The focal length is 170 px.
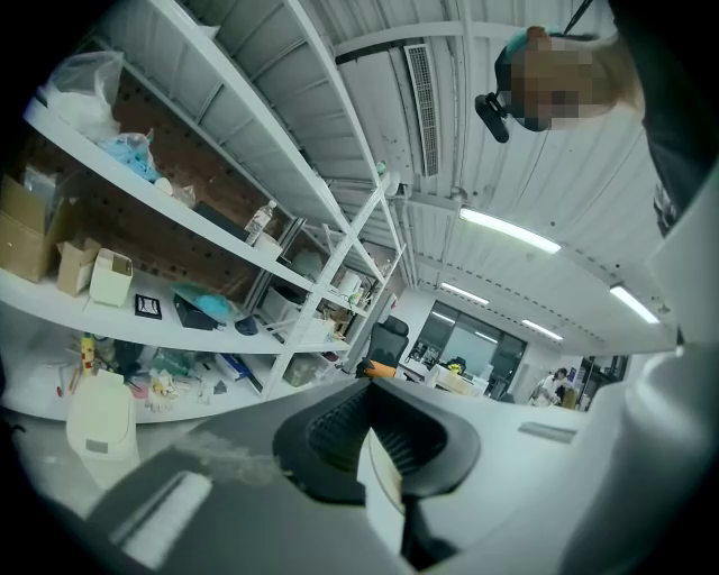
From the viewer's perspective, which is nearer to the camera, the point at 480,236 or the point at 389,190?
the point at 389,190

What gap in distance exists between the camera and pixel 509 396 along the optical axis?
114.76 inches

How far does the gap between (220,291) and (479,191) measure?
269.1 centimetres

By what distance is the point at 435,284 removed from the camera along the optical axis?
4921mm

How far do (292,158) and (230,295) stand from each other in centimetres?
108.0

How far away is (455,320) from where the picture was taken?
4.92 meters

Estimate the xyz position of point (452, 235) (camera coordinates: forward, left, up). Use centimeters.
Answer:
(259.4, -147.4, 95.9)

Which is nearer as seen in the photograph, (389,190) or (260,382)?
(260,382)

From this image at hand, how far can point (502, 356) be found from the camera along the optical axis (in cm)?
410.3

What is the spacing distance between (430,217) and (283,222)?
86.03 inches

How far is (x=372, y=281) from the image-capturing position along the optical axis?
2.43 metres

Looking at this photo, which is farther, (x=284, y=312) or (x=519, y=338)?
(x=519, y=338)

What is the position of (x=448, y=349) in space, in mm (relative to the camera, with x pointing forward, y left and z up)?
(4688, -2547, -1745)

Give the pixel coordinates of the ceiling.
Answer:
(370, 101)

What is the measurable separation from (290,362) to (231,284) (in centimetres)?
75.1

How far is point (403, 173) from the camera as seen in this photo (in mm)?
1577

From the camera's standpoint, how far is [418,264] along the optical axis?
398.1cm

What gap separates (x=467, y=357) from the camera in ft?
14.52
